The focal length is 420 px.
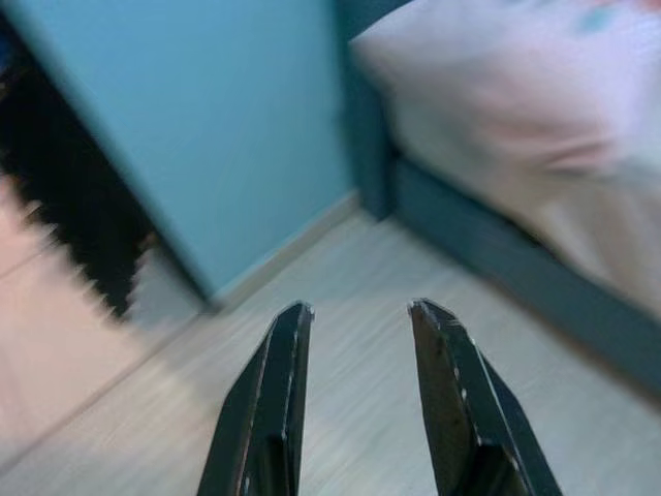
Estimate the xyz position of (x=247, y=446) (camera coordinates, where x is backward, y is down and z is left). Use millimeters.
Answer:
(-65, 31, 13)

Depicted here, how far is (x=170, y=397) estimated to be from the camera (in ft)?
3.027

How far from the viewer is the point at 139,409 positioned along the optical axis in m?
0.915

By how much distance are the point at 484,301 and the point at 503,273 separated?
0.338 feet

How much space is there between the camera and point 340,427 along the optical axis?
32.97 inches

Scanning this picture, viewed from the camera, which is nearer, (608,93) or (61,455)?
(608,93)

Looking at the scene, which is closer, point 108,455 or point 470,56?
point 470,56

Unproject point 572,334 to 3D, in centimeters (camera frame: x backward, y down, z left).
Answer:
(-83.2, 17.2, -47.5)

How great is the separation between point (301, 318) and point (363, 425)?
2.667 feet

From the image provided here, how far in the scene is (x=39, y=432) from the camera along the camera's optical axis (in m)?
0.919

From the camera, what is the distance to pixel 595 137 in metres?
0.485

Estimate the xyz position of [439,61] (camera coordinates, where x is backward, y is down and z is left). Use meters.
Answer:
(-0.583, -0.256, -0.148)

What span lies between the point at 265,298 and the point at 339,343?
8.95 inches

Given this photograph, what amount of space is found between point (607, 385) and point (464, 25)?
28.12 inches

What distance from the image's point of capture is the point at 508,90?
21.03 inches

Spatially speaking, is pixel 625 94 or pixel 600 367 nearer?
pixel 625 94

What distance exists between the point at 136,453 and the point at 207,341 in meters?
0.261

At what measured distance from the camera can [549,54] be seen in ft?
1.618

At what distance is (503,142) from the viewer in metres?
0.584

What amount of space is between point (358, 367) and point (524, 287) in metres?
0.374

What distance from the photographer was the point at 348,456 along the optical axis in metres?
0.804
